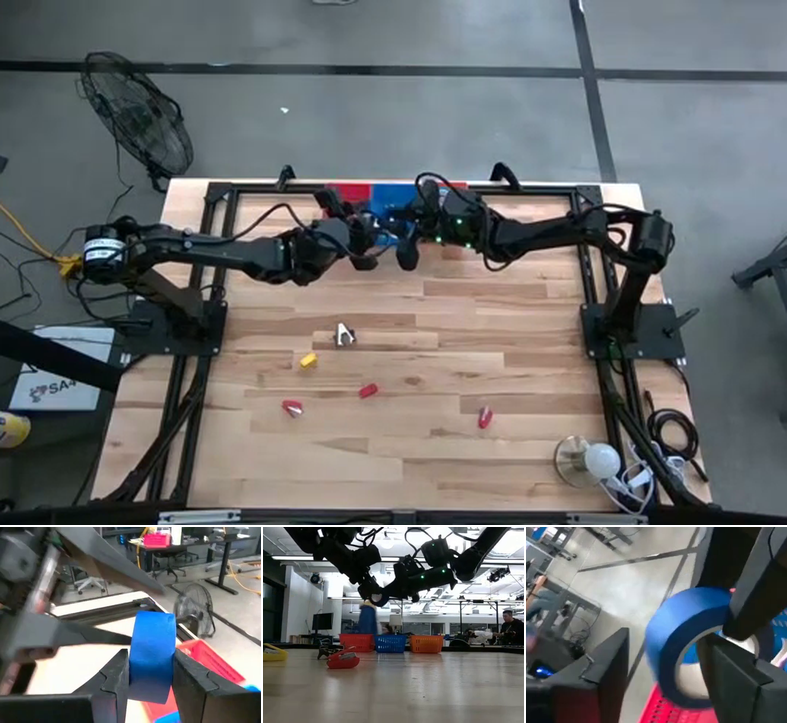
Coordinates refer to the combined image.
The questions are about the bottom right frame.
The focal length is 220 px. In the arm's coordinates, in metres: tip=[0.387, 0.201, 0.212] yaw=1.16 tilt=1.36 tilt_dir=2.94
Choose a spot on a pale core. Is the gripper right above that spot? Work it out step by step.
Pale core: at (690, 673)
Spot straight below the gripper: (667, 642)
Offset right in the picture ~ -0.005 m (measured parallel to the ground, though from here the point appears right of the landing spot)
Offset up in the picture ~ -0.004 m
Picture right, in the arm's axes = (cos(yaw), sin(yaw)) = (cos(1.16), sin(1.16)) = (0.399, 0.917)
Picture up, in the arm's axes = (-sin(yaw), cos(yaw)) = (-0.917, 0.399)
Move = offset right * picture right + offset up * picture up = -0.005 * (0.399, 0.917) + (-0.004) * (-0.917, 0.399) = (0.002, -0.006) m
Target = tip + move = (0.387, 0.201) + (0.002, -0.006) = (0.389, 0.195) m
Length of the move = sqrt(0.002**2 + (-0.006)**2) = 0.006 m
Lined up (within 0.02 m)? 0.006 < 0.02, so yes
